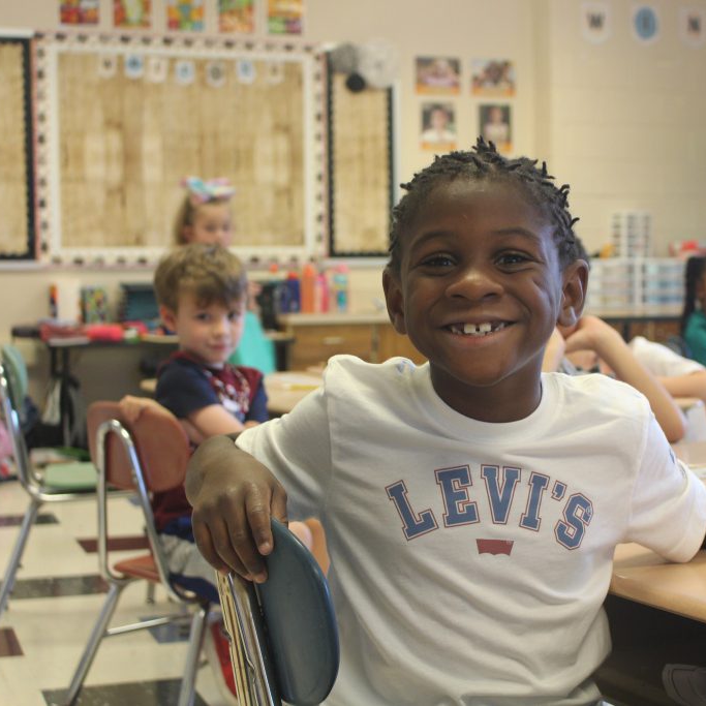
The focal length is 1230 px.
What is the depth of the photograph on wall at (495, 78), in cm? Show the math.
Edges: (470, 78), (515, 78)
Actual size ≈ 29.4 cm
Size in the image = 515 - 470 = 45 px
Distance = focal length · actual size / size in the image = 1230 · 29.4 / 45 = 803.6 cm
